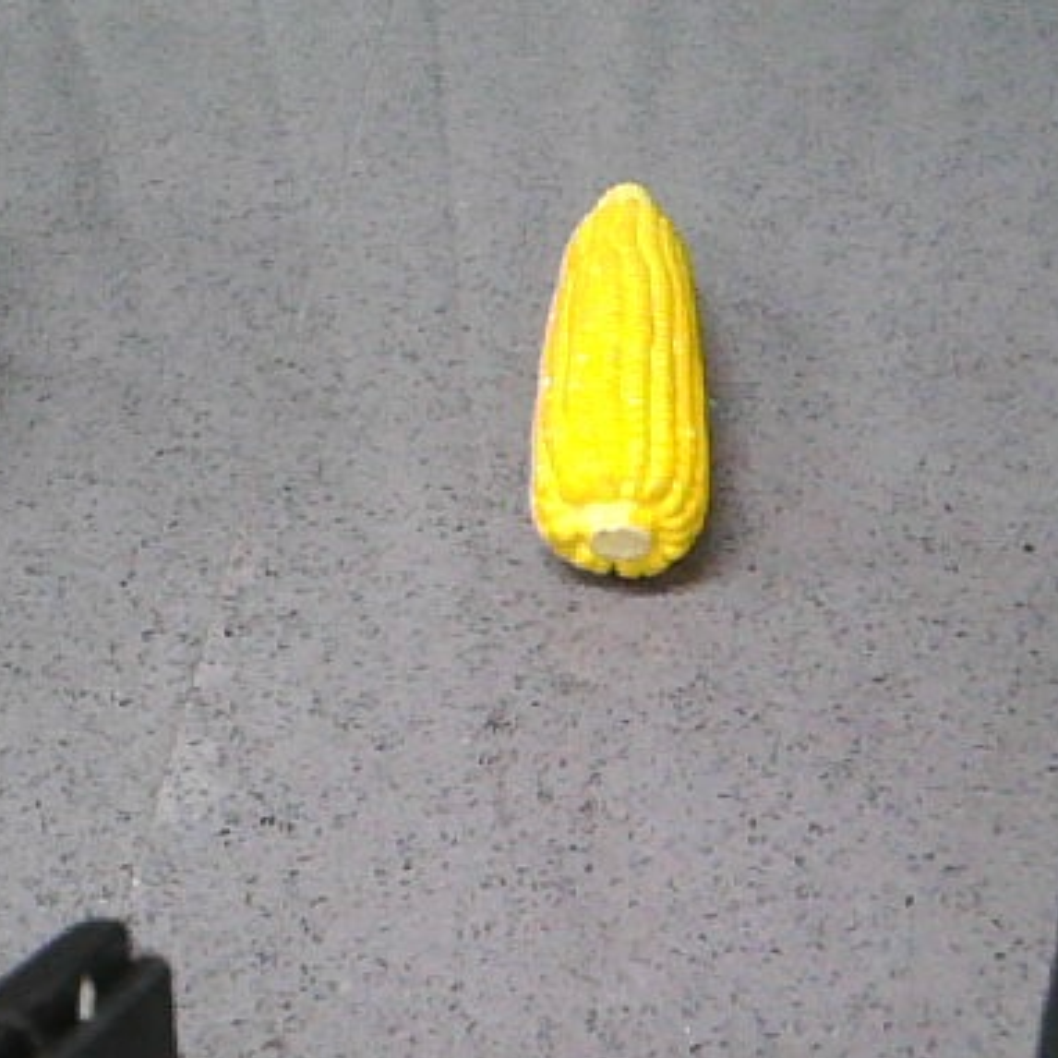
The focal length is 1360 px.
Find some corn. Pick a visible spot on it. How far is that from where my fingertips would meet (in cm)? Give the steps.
Where the fingertips would meet: at (610, 1006), depth ≈ 11.7 cm
Corn: at (619, 469), depth ≈ 37.2 cm
Ahead = object depth − fingertip depth = 37.2 − 11.7 = 25.5 cm
Right of the fingertips ≈ 0.9 cm
Down from the fingertips ≈ -7.6 cm
Distance = √(ahead² + right² + down²) = √(25.5² + 0.9² + (-7.6)²) = 26.6 cm
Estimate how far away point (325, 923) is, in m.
0.323
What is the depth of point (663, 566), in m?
0.385
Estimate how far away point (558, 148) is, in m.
0.566
